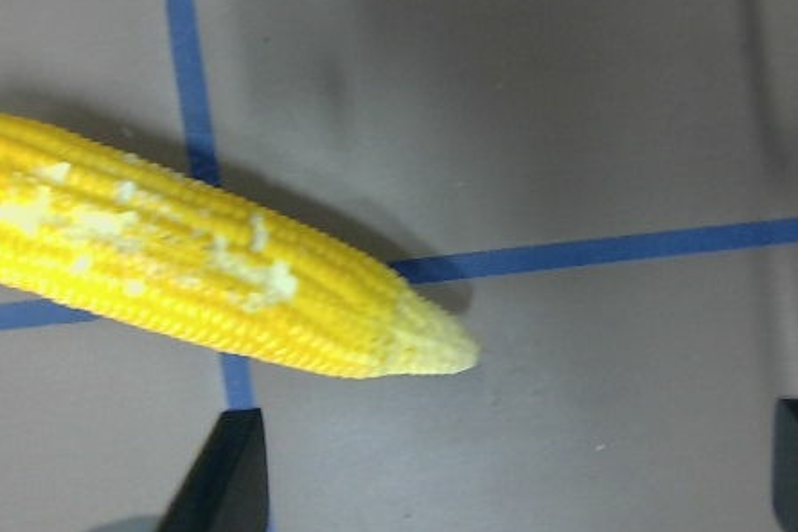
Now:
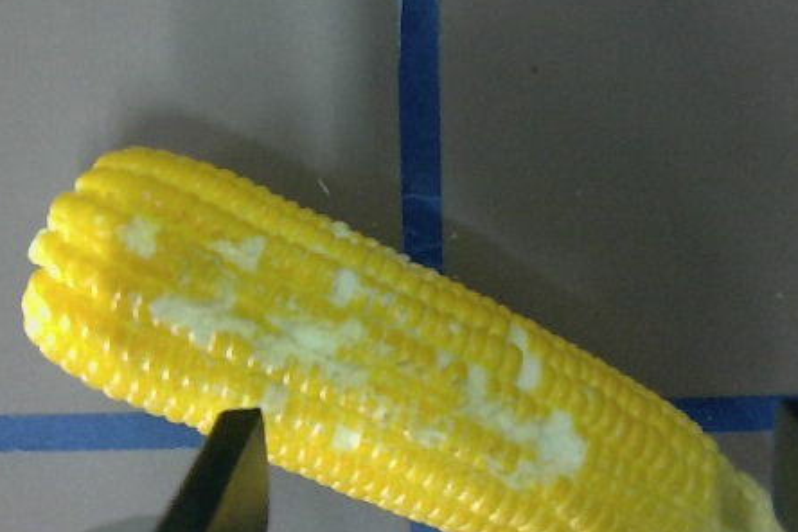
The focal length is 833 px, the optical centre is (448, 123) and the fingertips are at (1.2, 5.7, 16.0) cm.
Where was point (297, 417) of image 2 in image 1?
[98, 277]
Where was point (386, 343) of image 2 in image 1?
[154, 225]
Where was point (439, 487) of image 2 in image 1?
[199, 315]
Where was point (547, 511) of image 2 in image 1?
[274, 325]
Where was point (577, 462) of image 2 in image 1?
[291, 292]
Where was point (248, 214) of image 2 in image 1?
[59, 150]
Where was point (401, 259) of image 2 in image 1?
[176, 175]
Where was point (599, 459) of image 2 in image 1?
[306, 289]
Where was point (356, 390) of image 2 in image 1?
[135, 256]
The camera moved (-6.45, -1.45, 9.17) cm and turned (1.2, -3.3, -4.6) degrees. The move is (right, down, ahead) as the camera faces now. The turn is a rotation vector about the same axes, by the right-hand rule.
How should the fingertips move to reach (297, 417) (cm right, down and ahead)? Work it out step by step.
Same point in image 1: (98, 277)
Lens distortion: small
Corrected for the turn = (98, 277) rotated by (-1.2, 3.3, 4.6) degrees = (140, 265)
Parallax in x = 140 - 297 = -157 px
Pixels from centre = 140 - 448 = -308 px
Depth = (focal length · move right - pixels from centre · move ahead) / parallax = (833 · (-6.45) - (-308) · 9.17) / (-157) = (-5372.85 - (-2824.36)) / (-157) = -2548.49 / (-157) = 16.2 cm
Right of the camera = (x - centre x) · depth / focal length = (297 - 448) · 16.2 / 833 = -2.9 cm
Down from the camera = (y - centre y) · depth / focal length = (417 - 123) · 16.2 / 833 = 5.7 cm
Offset = (right, down, depth) - fingertips = (-2.9, 5.7, 16.2) - (1.2, 5.7, 16.0) = (-4.1, 0.0, 0.2) cm
Would the fingertips close on that exact spot? maybe
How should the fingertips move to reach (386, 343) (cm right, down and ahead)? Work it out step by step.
Same point in image 1: (154, 225)
Lens distortion: small
Corrected for the turn = (154, 225) rotated by (-1.2, 3.3, 4.6) degrees = (198, 219)
Parallax in x = 198 - 386 = -188 px
Pixels from centre = 198 - 448 = -250 px
Depth = (focal length · move right - pixels from centre · move ahead) / parallax = (833 · (-6.45) - (-250) · 9.17) / (-188) = (-5372.85 - (-2292.5)) / (-188) = -3080.35 / (-188) = 16.4 cm
Right of the camera = (x - centre x) · depth / focal length = (386 - 448) · 16.4 / 833 = -1.2 cm
Down from the camera = (y - centre y) · depth / focal length = (343 - 123) · 16.4 / 833 = 4.3 cm
Offset = (right, down, depth) - fingertips = (-1.2, 4.3, 16.4) - (1.2, 5.7, 16.0) = (-2.4, -1.4, 0.4) cm
Would the fingertips close on that exact spot? maybe
